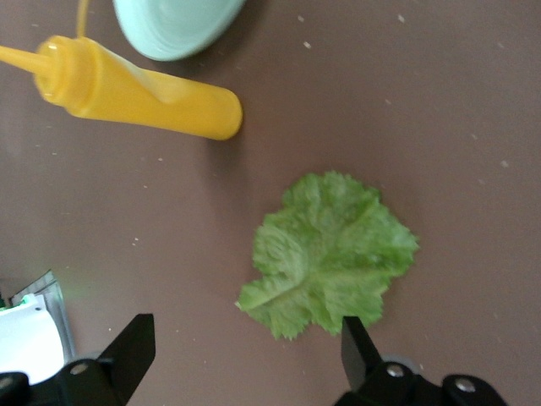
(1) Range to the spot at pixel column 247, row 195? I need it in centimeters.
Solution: Around 30.2 cm
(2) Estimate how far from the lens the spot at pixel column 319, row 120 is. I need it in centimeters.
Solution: Around 25.7 cm
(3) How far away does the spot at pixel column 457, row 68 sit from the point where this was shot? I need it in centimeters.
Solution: Around 20.3 cm
